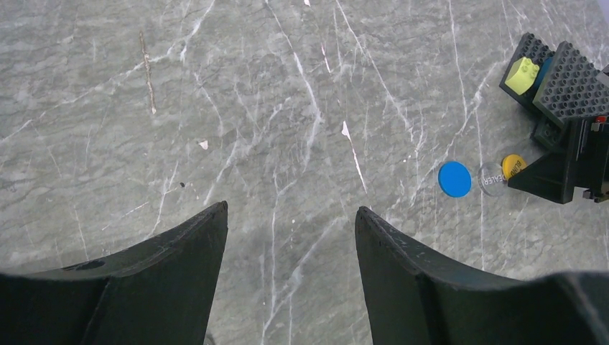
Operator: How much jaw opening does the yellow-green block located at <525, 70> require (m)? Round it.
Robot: 0.05 metres.
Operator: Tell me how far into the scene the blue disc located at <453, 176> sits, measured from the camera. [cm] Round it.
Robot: 43 centimetres.
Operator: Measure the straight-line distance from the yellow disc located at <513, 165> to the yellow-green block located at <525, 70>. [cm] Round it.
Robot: 15 centimetres.
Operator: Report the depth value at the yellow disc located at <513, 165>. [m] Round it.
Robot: 0.45 metres.
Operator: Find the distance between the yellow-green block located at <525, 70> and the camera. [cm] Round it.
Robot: 47 centimetres.
